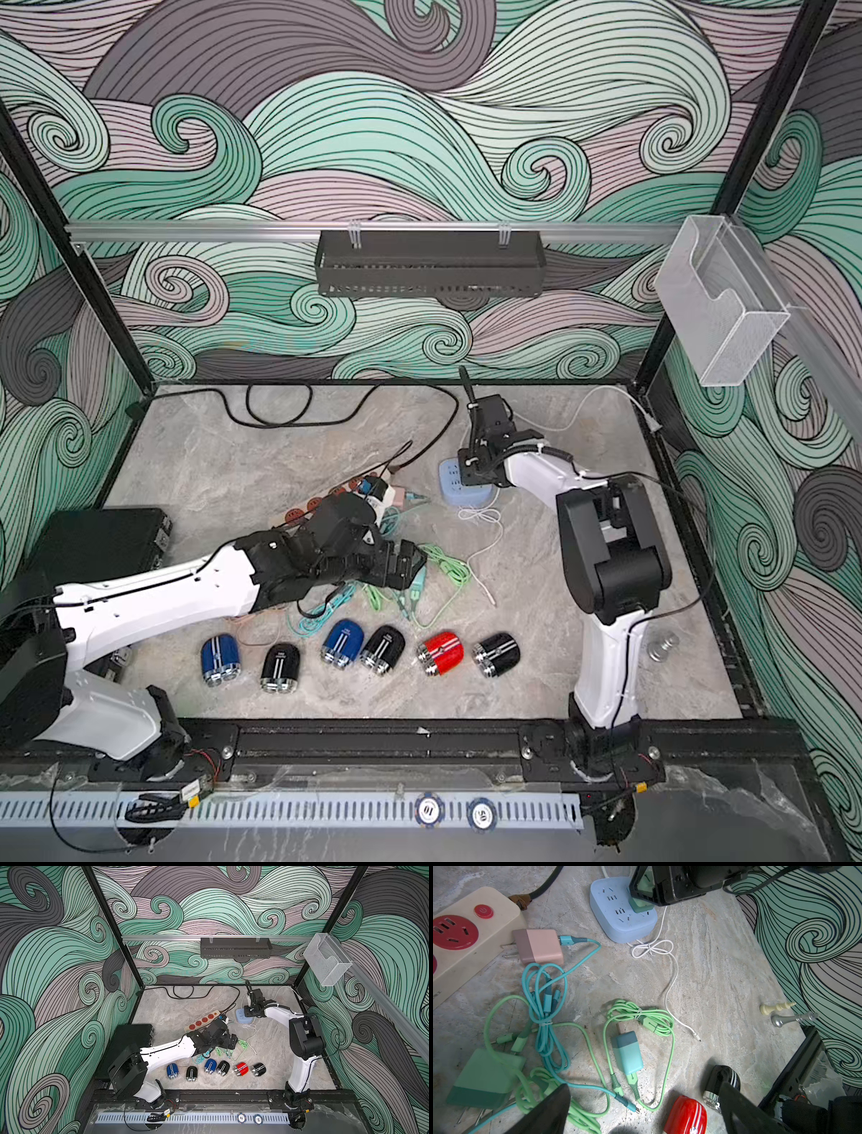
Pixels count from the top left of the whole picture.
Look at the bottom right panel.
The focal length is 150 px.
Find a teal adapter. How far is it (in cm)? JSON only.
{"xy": [628, 1054], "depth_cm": 18.3}
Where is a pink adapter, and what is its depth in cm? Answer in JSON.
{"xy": [539, 945], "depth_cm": 18.6}
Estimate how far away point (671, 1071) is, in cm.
24.2
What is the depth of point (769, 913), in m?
0.465
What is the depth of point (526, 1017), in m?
0.186
